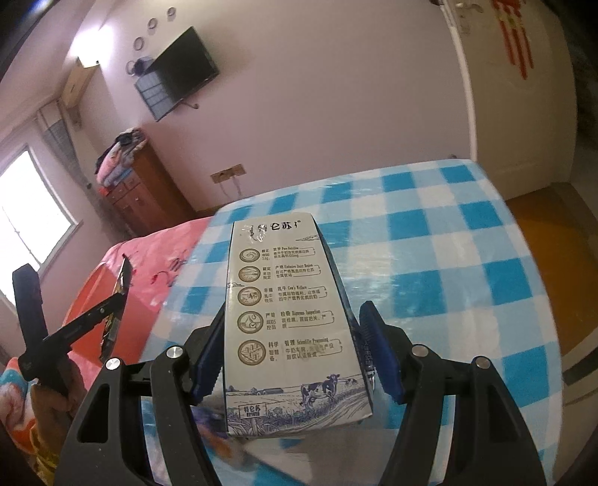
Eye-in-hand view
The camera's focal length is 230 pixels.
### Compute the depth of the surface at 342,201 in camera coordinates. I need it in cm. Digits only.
39.5

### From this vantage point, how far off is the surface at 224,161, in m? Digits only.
1.663

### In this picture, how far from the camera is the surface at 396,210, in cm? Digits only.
32.8

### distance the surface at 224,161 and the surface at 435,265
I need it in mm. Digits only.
1762

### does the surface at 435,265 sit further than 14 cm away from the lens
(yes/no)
yes

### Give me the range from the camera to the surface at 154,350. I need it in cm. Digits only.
31.9

